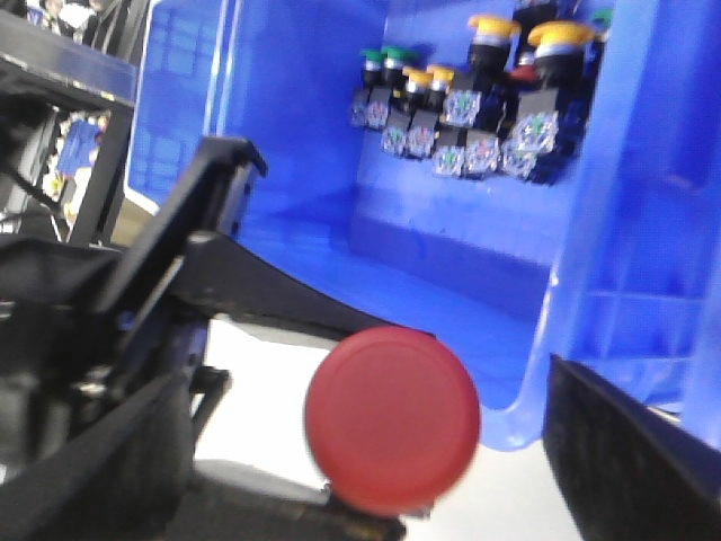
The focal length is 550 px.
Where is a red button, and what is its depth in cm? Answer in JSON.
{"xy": [394, 410], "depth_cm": 11.6}
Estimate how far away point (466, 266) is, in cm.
41.0
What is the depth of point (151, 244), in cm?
16.4
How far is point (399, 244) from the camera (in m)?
0.481
